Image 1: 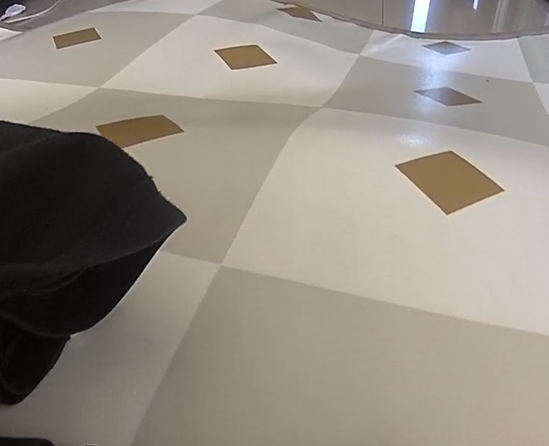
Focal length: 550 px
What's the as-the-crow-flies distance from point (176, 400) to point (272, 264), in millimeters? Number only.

71

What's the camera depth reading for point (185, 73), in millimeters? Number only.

424

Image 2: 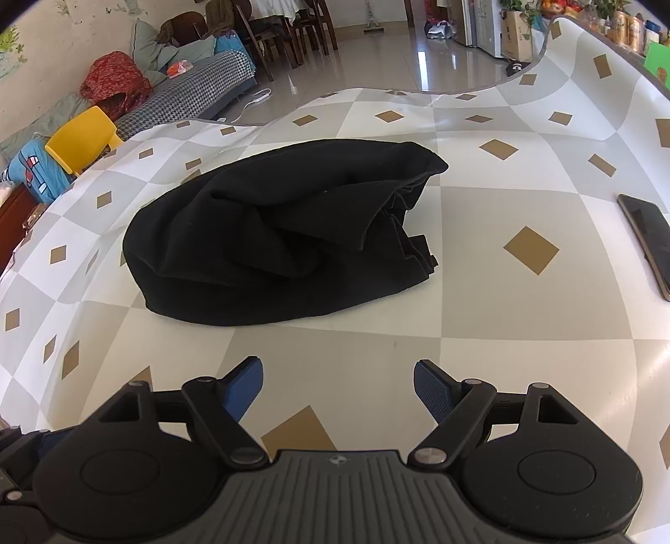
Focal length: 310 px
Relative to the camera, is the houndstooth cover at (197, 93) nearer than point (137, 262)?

no

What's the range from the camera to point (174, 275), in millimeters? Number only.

215

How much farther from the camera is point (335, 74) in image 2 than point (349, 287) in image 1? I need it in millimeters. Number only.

1573

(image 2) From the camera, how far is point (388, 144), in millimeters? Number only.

257

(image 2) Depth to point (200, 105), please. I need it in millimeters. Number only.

1297

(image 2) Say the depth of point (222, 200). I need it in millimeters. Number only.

172

